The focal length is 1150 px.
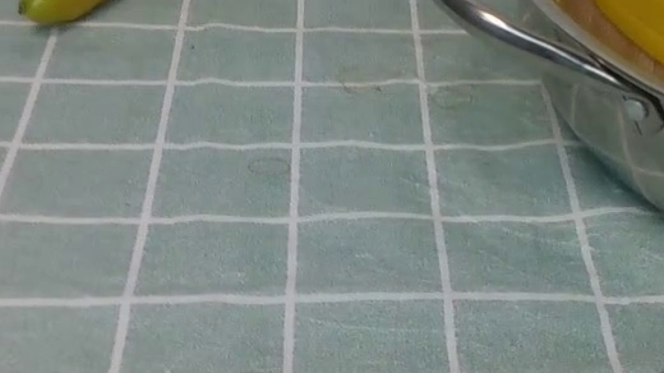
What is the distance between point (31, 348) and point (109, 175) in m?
0.07

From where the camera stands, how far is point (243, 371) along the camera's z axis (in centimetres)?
30.5

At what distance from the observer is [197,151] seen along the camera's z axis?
377 millimetres

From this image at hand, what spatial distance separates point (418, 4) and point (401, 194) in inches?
4.67

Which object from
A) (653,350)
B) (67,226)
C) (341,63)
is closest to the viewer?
(653,350)

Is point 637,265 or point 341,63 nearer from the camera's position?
point 637,265

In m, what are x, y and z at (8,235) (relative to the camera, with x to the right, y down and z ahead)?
(-0.093, 0.014, 0.347)

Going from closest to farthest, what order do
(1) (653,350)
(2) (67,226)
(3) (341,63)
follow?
(1) (653,350)
(2) (67,226)
(3) (341,63)

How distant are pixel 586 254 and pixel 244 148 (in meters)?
0.12

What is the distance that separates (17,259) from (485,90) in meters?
0.17

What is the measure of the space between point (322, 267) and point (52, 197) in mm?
87

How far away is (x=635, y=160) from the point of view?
32.5cm

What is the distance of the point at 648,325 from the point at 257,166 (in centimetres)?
13.3

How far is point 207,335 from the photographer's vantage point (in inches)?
12.42

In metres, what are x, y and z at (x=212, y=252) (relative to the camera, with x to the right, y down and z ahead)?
(-0.034, 0.019, 0.340)

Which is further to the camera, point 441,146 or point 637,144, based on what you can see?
point 441,146

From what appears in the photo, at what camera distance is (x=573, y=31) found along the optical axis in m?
0.31

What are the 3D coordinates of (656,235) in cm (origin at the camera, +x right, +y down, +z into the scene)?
(9.9, 1.5, 34.4)

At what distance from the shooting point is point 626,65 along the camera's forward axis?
0.981 feet

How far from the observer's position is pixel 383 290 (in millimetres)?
328

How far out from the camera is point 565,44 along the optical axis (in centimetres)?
31.8

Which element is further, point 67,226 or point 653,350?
point 67,226

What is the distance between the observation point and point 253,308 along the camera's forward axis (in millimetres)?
323
